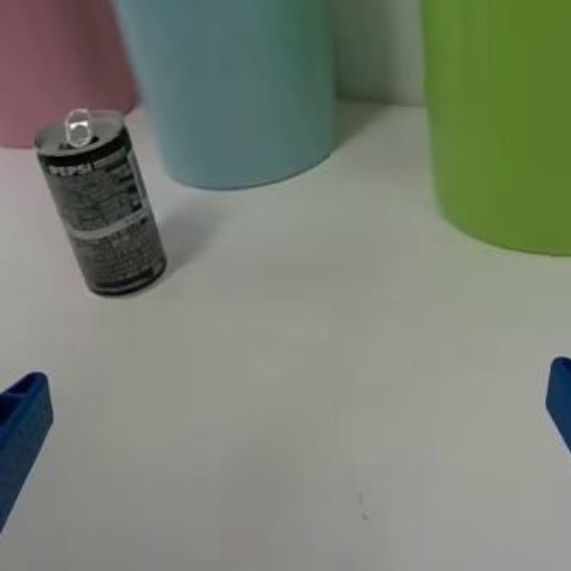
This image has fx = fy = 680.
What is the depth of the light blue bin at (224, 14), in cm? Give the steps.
True size ~ 14.5 cm
Edges: (124, 35), (324, 1)
Size in pixels = sqrt((324 - 124)**2 + (35 - 1)**2) = 203 px
Depth = focal length * true size / size in pixels = 680 * 14.5 / 203 = 48.6 cm
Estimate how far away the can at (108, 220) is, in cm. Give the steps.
True size ~ 11.3 cm
Edges: (72, 112), (132, 292)
Size in pixels = sqrt((132 - 72)**2 + (292 - 112)**2) = 190 px
Depth = focal length * true size / size in pixels = 680 * 11.3 / 190 = 40.4 cm
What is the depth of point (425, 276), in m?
0.39
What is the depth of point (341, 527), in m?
0.27
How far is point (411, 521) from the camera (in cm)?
26.3
